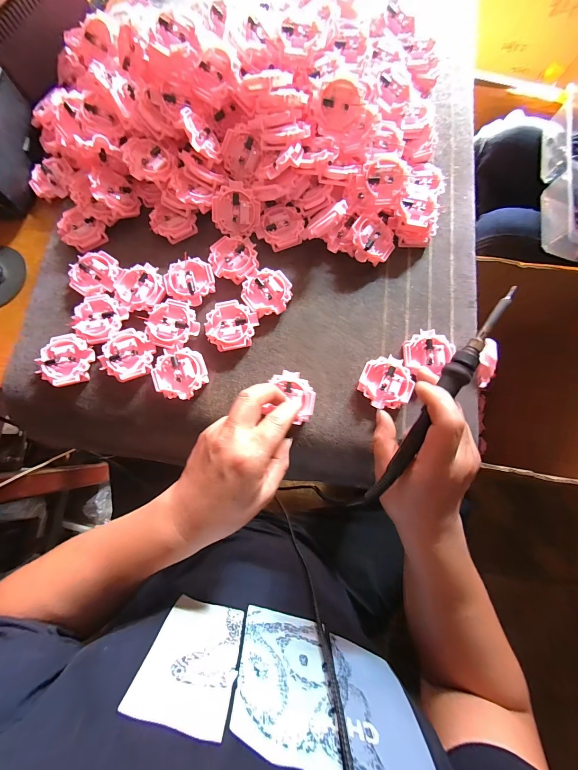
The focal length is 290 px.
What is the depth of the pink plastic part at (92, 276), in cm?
32.9
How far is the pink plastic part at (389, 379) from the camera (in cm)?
30.1
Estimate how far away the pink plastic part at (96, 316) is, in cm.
31.8
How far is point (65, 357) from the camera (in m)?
0.30
